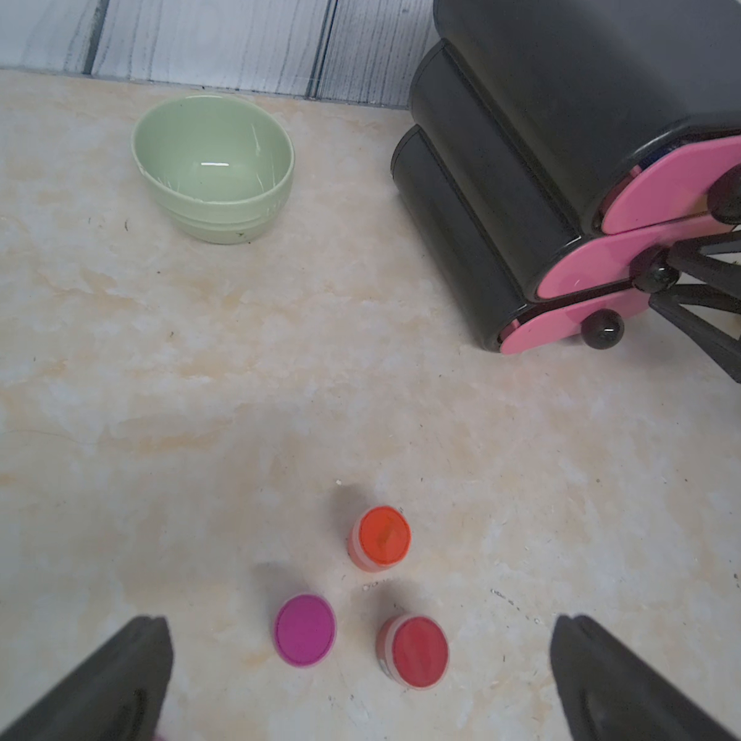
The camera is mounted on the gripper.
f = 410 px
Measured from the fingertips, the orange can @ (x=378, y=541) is 5.5 in away.
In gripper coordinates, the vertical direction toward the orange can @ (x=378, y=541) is down.
